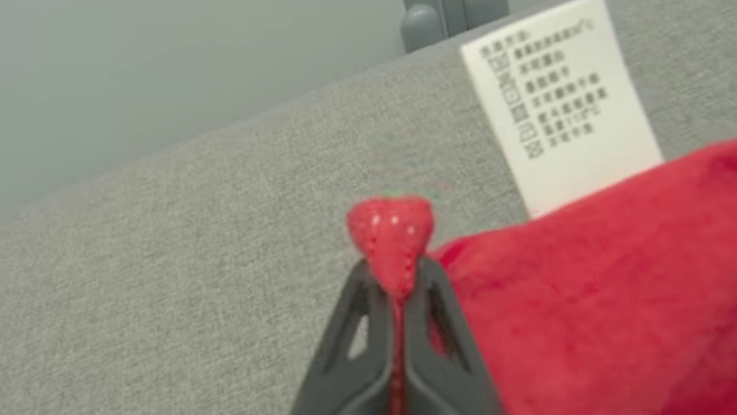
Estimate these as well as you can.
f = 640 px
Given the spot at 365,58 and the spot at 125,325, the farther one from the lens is the spot at 365,58.
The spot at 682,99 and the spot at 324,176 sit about 0.134 m from each other.
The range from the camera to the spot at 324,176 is 0.254 m.
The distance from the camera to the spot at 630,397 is 0.093 m.
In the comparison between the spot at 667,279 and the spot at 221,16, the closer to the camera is the spot at 667,279.
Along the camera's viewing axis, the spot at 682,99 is 0.227 m out.
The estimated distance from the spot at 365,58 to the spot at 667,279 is 0.559 m.
